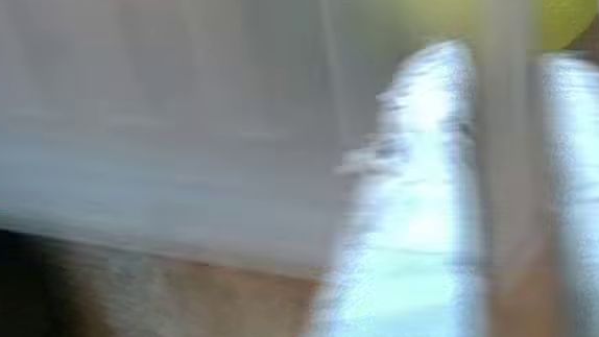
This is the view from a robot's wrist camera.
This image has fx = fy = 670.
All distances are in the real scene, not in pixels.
A straight line from pixel x=25, y=298 to pixel x=95, y=336 would be 7.2 cm long.
Going straight from pixel x=178, y=285 to pixel x=128, y=307 covers 9.0 cm.
Measured in 3D, the distance from pixel x=293, y=320 to pixel x=218, y=331 is 9.0 cm.
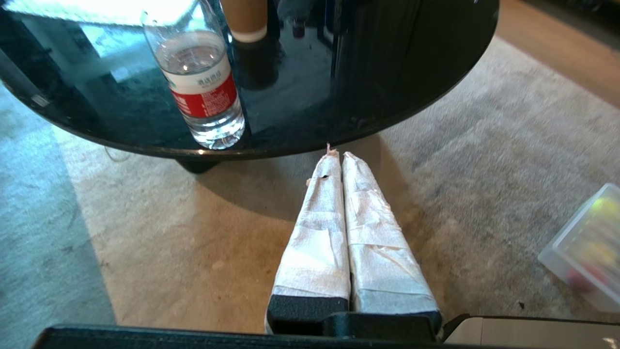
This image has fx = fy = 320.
A straight line from pixel x=552, y=42 to pixel x=495, y=320 would be 122.8 cm long.
Going straight from pixel x=23, y=185 to pixel x=409, y=57 covers 104.0 cm.
Measured in 3D, the distance from pixel x=39, y=75 to pixel x=509, y=177 is 105.7 cm.
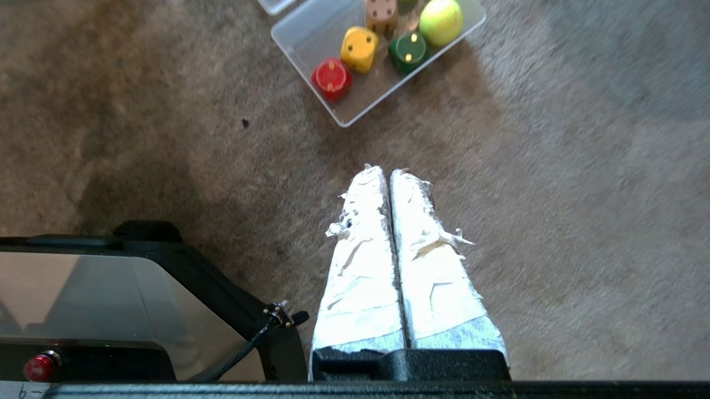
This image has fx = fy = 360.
A straight line from pixel x=518, y=288 to the red die at x=331, y=79 would be 47.6 cm long.
Going straight from pixel x=150, y=316 to pixel x=128, y=251 covers 7.3 cm.
Measured in 3D, the distance from pixel x=236, y=323 to pixel x=209, y=202 is 28.6 cm.
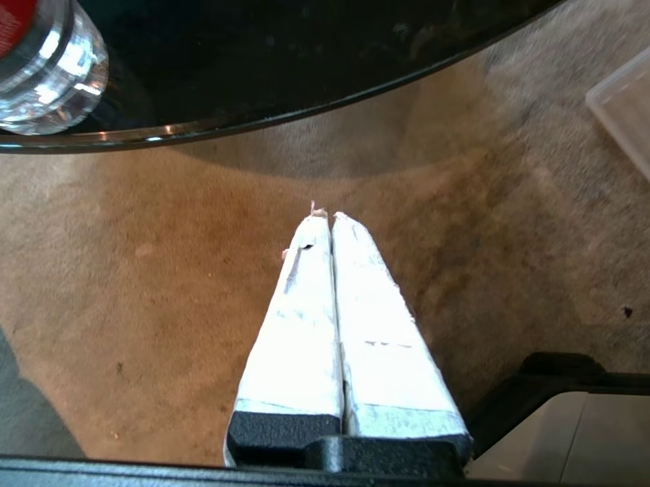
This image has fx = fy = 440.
A straight line from pixel x=633, y=133 to pixel x=535, y=220 would be 20.0 cm long.
Going straight from pixel x=53, y=67 to pixel x=68, y=253 covers 54.8 cm.
Measured in 3D, the distance from pixel x=627, y=141 to pixel x=355, y=23 is 64.9 cm.
